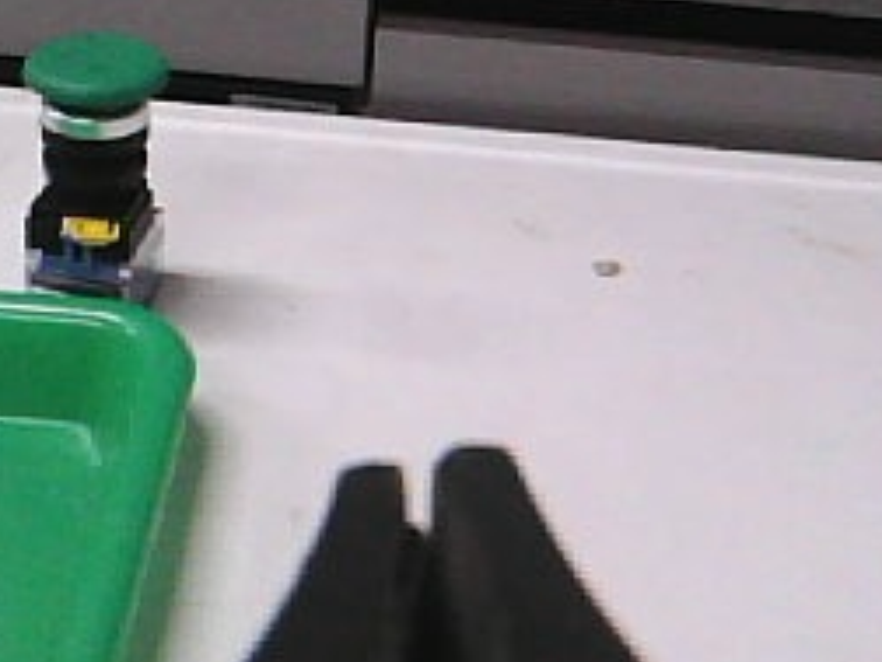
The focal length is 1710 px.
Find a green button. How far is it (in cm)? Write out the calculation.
Location: (99, 68)
Endpoints: (26, 71), (166, 71)
Apparent span = 166 - 26 = 140 px
True span ≈ 3.7 cm
Distance from the camera = focal length * true span / apparent span = 1710 * 3.7 / 140 = 45.2 cm
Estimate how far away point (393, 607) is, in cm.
9.2
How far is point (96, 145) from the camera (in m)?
0.468
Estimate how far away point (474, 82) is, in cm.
62.4
